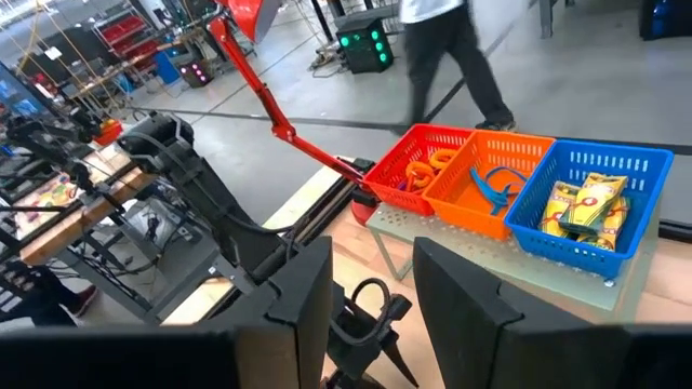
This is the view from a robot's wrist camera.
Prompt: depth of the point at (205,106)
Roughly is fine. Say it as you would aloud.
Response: Five hundred thirty-two centimetres.

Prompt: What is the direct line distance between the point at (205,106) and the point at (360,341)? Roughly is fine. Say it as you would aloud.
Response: Five hundred fifty-six centimetres.

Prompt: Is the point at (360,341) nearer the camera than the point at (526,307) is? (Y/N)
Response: N.

